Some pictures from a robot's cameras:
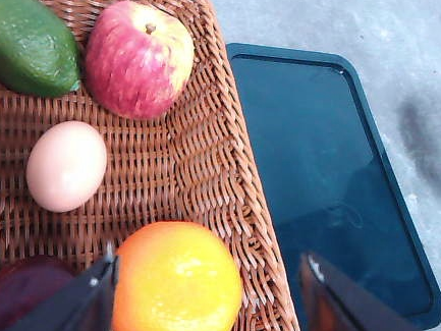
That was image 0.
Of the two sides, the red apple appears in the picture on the left.
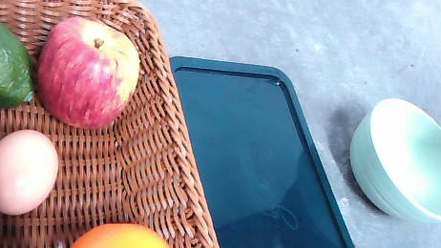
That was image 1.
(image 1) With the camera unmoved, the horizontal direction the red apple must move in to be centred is right.
